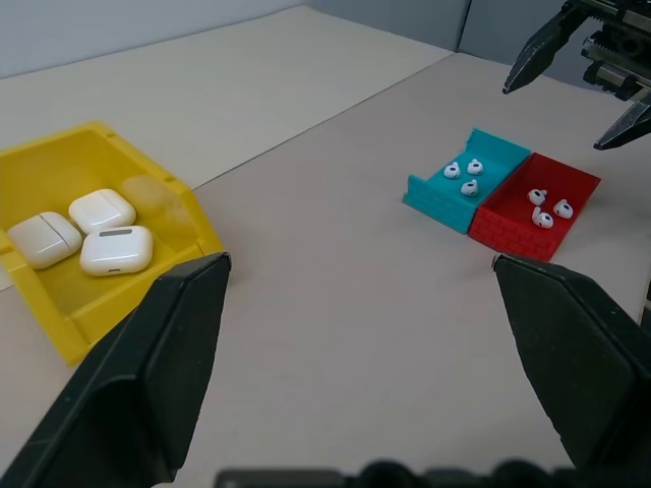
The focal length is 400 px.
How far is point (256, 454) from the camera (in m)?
0.210
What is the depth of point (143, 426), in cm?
6.2
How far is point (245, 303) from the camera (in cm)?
28.3
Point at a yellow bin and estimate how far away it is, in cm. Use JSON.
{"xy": [48, 172], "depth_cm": 31.3}
